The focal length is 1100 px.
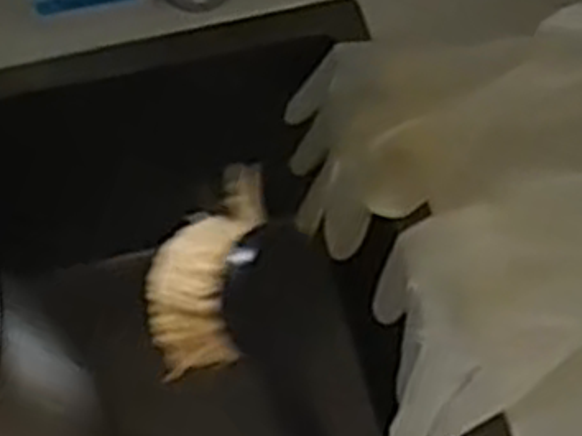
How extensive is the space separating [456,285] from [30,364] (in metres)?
0.21

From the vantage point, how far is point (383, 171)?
560mm

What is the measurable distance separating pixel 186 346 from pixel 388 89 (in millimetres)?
267

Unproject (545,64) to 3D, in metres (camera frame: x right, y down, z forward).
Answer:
(0.132, -0.079, 0.566)

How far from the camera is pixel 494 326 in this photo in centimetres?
51.1

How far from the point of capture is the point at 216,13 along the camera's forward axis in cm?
61.8

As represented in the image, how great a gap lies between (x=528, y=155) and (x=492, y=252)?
0.06m

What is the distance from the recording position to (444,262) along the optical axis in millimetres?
524

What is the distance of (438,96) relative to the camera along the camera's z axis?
1.868 feet

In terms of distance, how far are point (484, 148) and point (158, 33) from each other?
7.70 inches

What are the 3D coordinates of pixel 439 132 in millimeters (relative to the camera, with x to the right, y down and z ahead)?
(77, -44, 563)

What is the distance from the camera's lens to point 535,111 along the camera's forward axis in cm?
55.9

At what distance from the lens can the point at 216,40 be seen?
621mm

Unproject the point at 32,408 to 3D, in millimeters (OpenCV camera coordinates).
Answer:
(-91, 67, 396)

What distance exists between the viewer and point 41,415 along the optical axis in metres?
0.40

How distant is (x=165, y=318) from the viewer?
1.152ft

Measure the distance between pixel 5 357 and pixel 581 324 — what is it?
25.6 centimetres
